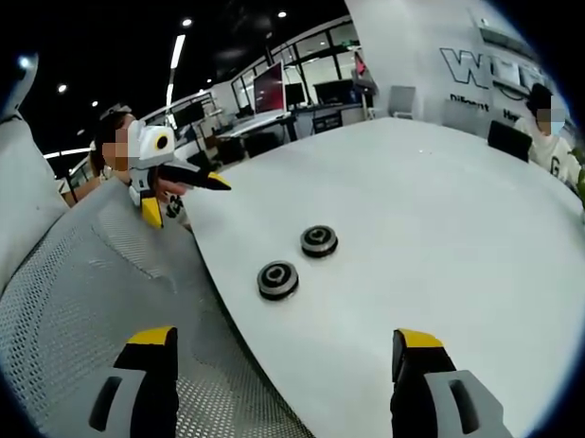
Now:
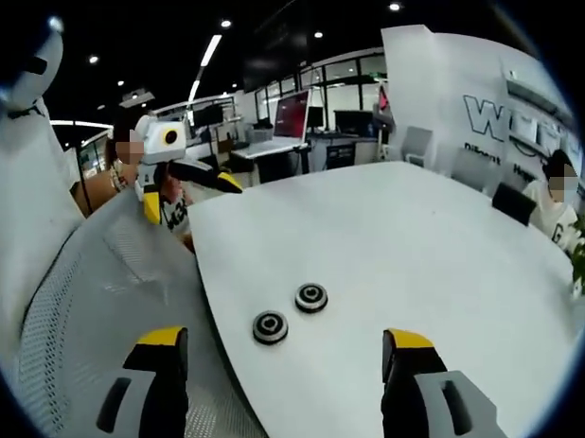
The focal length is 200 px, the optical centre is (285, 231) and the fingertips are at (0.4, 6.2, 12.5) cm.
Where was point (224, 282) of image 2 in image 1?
[223, 247]
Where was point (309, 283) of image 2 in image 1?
[313, 226]
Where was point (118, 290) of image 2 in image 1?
[105, 264]
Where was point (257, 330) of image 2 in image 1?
[262, 284]
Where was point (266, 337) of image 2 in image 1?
[273, 290]
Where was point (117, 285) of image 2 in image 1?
[105, 260]
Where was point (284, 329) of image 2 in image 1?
[293, 277]
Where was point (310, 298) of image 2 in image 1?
[318, 240]
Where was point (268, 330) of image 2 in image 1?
[275, 282]
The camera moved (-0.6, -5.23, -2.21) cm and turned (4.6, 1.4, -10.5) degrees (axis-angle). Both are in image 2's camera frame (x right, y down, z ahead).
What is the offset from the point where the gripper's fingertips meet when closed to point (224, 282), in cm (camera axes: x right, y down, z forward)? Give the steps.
Match in image 1: (223, 247)
Lens distortion: too large to triangulate
Depth ≈ 30.7 cm
Right of the camera ≈ -9.9 cm
Down from the camera ≈ 8.2 cm
From the fingertips = (right, down, depth) - fingertips = (-9.9, 8.2, 30.7) - (0.4, 6.2, 12.5) = (-10.3, 2.0, 18.2) cm
Is that point where the fingertips would close? no
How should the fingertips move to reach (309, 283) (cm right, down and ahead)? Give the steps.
Match in image 1: (313, 226)
Lens distortion: small
With the camera's turn undone = (313, 226) rotated by (-4.6, -1.4, 10.5) degrees = (307, 247)
Parallax in y = 247 - 283 = -36 px
Pixels from centre = 247 - 231 = 16 px
Depth = (focal length × move down - pixels from centre × move ahead) / parallax = (200 × (-5.23) - 16 × (-2.21)) / (-36) = (-1046 - (-35.36)) / (-36) = -1010.64 / (-36) = 28.1 cm
Right of the camera = (x - centre x) × depth / focal length = (309 - 285) × 28.1 / 200 = 3.4 cm
Down from the camera = (y - centre y) × depth / focal length = (283 - 231) × 28.1 / 200 = 7.3 cm
From the fingertips = (right, down, depth) - fingertips = (3.4, 7.3, 28.1) - (0.4, 6.2, 12.5) = (3.0, 1.1, 15.6) cm
Is that point where the fingertips would close? no
